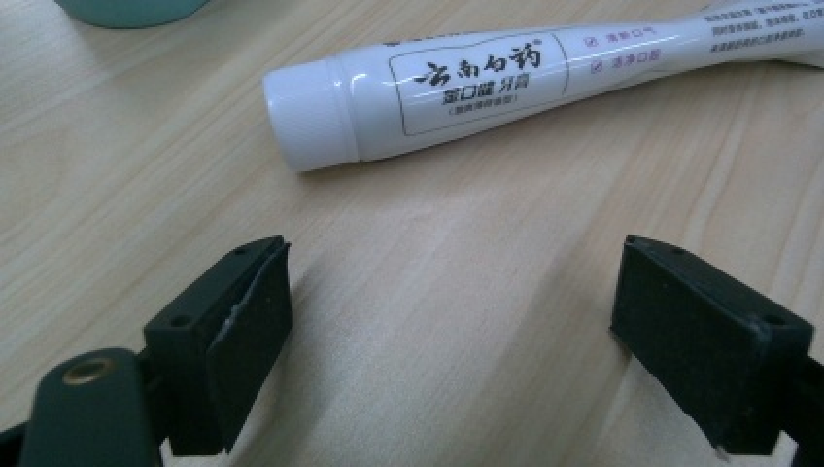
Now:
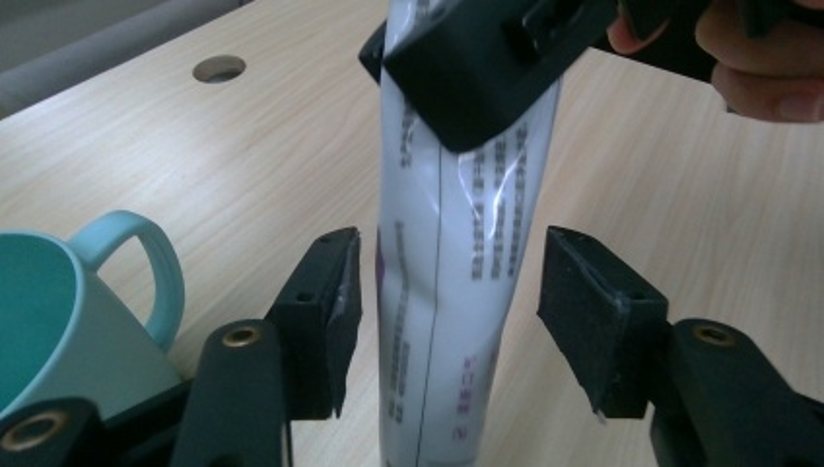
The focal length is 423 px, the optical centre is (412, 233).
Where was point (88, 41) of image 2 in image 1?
out of view
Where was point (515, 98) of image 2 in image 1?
moved
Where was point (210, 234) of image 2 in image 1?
out of view
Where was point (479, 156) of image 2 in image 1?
moved
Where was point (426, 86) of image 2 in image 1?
moved
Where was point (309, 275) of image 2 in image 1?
on the gripper
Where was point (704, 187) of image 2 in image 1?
out of view
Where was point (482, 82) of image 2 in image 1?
moved
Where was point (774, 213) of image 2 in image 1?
out of view
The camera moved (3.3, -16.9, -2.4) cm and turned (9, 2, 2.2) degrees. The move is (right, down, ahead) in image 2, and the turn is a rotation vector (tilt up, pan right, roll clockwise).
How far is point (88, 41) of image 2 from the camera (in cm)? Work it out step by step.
Same point in image 1: out of view, so can't triangulate
Depth ~ 143.7 cm
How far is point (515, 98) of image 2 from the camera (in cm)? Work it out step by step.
Same point in image 1: it moved, so can't triangulate
Depth ~ 7.7 cm
